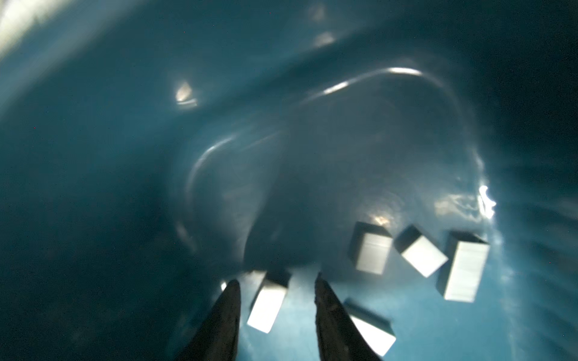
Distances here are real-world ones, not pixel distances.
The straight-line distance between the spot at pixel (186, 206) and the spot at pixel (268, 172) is 1.7 inches.
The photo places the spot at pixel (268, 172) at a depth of 3.6 inches.
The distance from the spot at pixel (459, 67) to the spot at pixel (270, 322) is 5.2 inches.
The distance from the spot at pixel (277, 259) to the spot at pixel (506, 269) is 4.0 inches.
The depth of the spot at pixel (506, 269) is 3.5 inches.
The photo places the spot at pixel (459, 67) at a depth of 2.8 inches.
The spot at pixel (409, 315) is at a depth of 3.9 inches.
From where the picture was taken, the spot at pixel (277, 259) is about 4.0 inches away.
